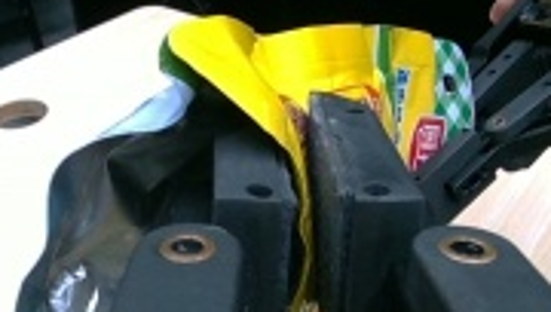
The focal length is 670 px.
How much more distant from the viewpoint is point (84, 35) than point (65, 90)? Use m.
0.095m
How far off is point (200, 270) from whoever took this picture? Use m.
0.072m
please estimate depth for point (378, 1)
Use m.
1.381m
